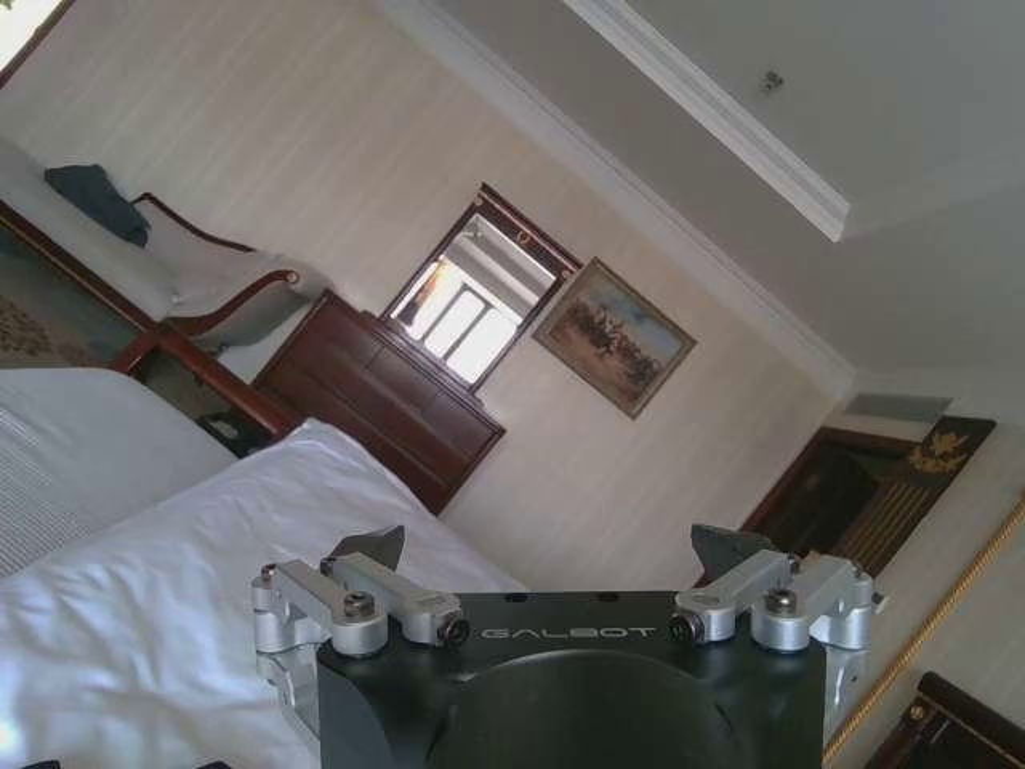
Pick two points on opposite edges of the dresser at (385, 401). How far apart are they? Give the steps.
Actual span ≈ 112.7 cm
Edges: (292, 336), (476, 464)
Apparent span = sqrt((476 - 292)^2 + (464 - 336)^2) = 224 px
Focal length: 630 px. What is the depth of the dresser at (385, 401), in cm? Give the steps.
Depth = focal length * actual span / apparent span = 630 * 112.7 / 224 = 317.0 cm
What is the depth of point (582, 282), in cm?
371.5
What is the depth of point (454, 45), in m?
3.53
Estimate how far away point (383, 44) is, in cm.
354.5
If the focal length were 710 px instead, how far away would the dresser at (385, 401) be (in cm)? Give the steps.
Depth = focal length * actual span / apparent span = 710 * 112.7 / 224 = 357.2 cm
